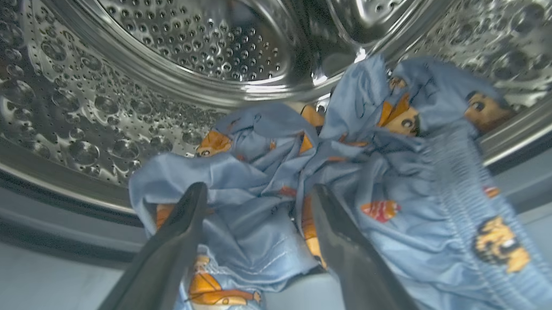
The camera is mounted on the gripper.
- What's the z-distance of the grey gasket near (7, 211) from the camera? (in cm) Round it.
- 13 cm
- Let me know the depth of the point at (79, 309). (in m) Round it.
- 0.13 m
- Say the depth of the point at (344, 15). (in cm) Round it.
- 33 cm
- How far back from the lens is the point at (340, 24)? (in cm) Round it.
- 34 cm
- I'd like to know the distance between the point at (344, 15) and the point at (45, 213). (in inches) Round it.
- 14 in
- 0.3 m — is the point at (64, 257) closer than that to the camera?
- yep
